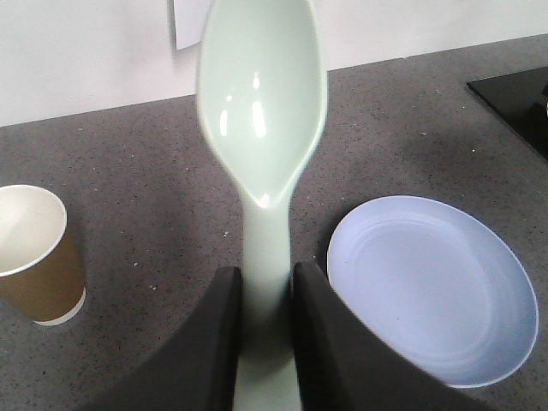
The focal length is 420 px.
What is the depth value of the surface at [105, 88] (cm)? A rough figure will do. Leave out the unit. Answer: 62
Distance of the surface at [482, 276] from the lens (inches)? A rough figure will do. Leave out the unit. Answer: 19
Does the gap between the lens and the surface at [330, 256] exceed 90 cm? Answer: no
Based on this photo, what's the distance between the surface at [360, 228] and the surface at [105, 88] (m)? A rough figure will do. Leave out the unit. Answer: 0.41
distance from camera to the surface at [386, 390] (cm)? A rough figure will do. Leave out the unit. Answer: 6
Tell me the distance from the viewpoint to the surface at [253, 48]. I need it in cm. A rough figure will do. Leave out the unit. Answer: 13
